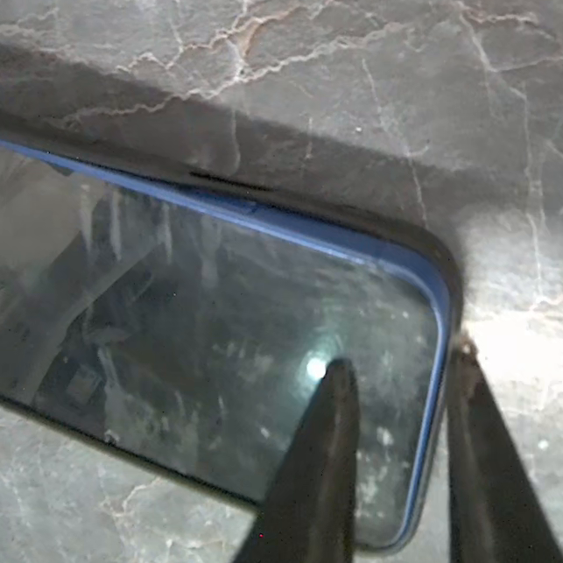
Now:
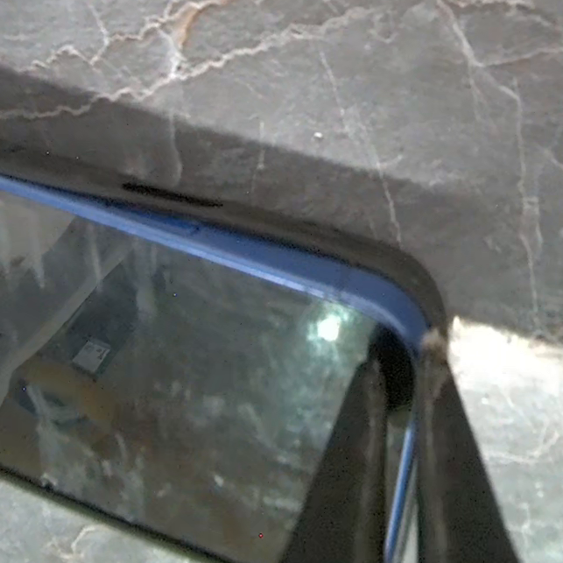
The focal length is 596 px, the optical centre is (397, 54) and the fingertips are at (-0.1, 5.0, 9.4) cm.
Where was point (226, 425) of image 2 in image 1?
[273, 382]
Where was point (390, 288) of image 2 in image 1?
[419, 259]
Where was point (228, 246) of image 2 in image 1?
[281, 222]
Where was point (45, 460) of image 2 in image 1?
[109, 418]
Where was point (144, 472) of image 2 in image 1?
[199, 426]
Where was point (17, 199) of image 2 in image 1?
[100, 182]
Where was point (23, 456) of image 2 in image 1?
[88, 414]
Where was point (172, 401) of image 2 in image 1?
[228, 360]
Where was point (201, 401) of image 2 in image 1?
[253, 359]
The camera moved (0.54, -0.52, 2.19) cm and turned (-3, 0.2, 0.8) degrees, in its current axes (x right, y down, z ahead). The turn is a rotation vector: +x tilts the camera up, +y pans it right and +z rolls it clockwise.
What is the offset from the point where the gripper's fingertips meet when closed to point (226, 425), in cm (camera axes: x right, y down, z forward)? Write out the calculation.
In image 1: (273, 382)
Lens distortion: small
Without the rotation = (273, 382) rotated by (3, -0.2, -0.8) degrees = (278, 344)
Disparity in y = 344 - 425 = -81 px
Pixels from centre = 344 - 54 = 290 px
Depth = (focal length * move down - pixels from centre * move ahead) / disparity = (596 * (-0.52) - 290 * 2.19) / (-81) = (-309.92 - 635.1) / (-81) = -945.02 / (-81) = 11.7 cm
Right of the camera ~ -3.4 cm
Down from the camera ~ 6.9 cm
Offset = (right, down, depth) - fingertips = (-3.4, 6.9, 11.7) - (-0.1, 5.0, 9.4) = (-3.3, 1.9, 2.3) cm
Would closing now pinch that exact spot? no
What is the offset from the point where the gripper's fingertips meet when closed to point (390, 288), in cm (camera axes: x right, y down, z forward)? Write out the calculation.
In image 1: (419, 259)
Lens distortion: small
Without the rotation = (419, 259) rotated by (3, -0.2, -0.8) degrees = (419, 224)
Disparity in y = 224 - 288 = -64 px
Pixels from centre = 224 - 54 = 170 px
Depth = (focal length * move down - pixels from centre * move ahead) / disparity = (596 * (-0.52) - 170 * 2.19) / (-64) = (-309.92 - 372.3) / (-64) = -682.22 / (-64) = 10.7 cm
Right of the camera ~ -0.1 cm
Down from the camera ~ 3.9 cm
Offset = (right, down, depth) - fingertips = (-0.1, 3.9, 10.7) - (-0.1, 5.0, 9.4) = (0.0, -1.1, 1.3) cm
Would closing now pinch that exact spot? no
